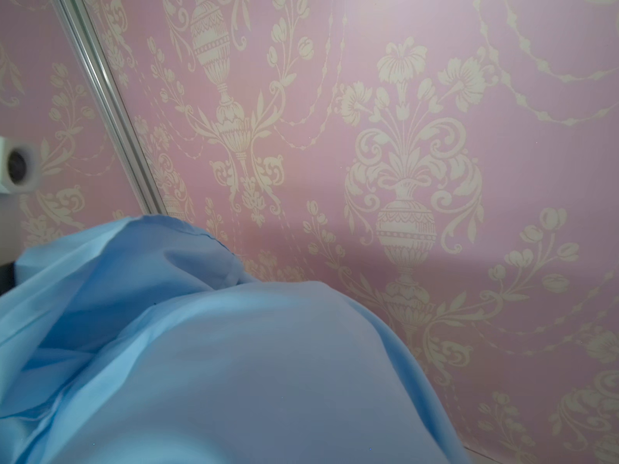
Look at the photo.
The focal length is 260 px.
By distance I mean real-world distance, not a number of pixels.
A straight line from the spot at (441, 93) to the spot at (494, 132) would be 66 mm long.
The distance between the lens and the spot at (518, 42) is 227 mm.
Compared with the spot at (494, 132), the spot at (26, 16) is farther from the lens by 197 mm.
